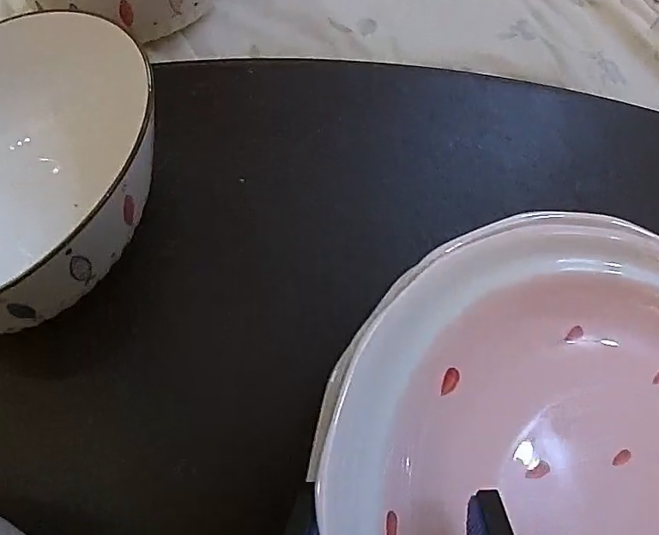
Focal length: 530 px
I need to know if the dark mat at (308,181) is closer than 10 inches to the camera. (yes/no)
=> yes
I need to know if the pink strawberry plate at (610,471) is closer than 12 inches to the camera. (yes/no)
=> yes
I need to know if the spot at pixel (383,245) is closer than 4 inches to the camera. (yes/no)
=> no
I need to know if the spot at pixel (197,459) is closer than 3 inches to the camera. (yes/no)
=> no
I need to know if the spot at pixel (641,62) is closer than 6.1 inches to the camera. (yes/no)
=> no
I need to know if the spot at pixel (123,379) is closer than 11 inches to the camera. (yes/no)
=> yes
